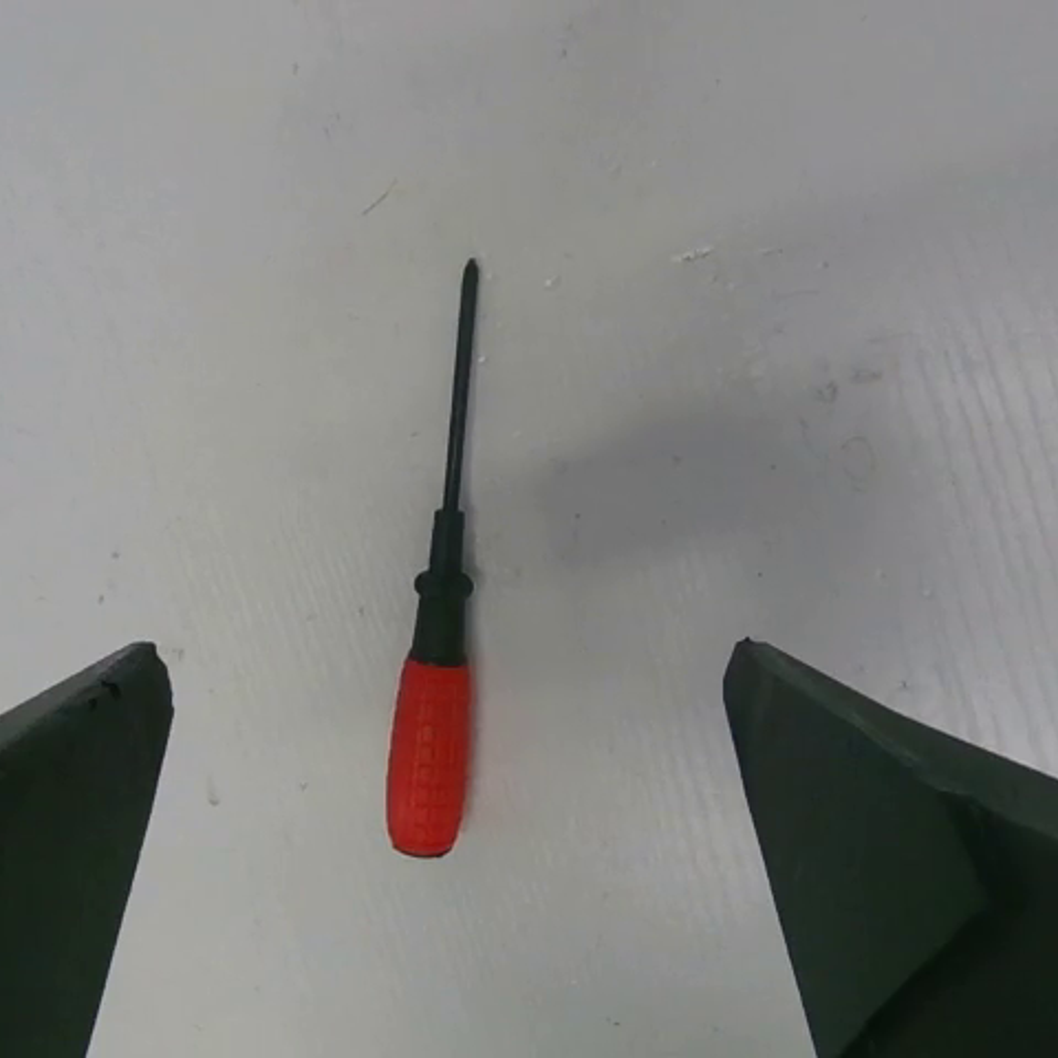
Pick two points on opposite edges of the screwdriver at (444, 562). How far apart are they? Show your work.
True span ~ 16.7 cm
Edge pixels: (420, 856), (470, 261)
Span in the image = sqrt((470 - 420)**2 + (856 - 261)**2) = 597 px
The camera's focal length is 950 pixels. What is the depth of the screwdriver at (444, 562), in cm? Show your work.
Distance = focal length * true span / span in the image = 950 * 16.7 / 597 = 26.6 cm
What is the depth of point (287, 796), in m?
0.308
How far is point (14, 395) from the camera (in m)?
0.325
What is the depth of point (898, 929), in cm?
9.2
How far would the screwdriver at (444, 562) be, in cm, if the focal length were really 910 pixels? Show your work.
Distance = focal length * true span / span in the image = 910 * 16.7 / 597 = 25.5 cm
